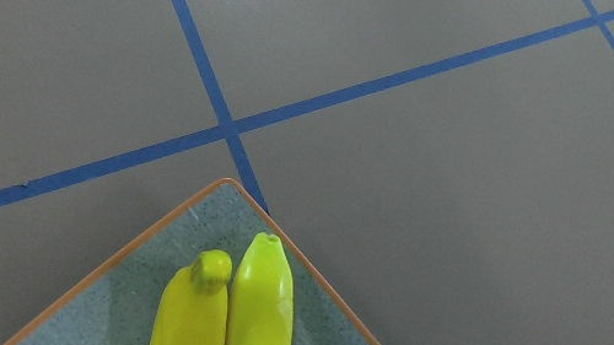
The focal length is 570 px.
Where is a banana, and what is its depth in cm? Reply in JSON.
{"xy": [188, 338], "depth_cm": 26.1}
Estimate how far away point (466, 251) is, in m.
0.419
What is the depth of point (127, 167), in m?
0.367
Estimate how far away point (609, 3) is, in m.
0.582
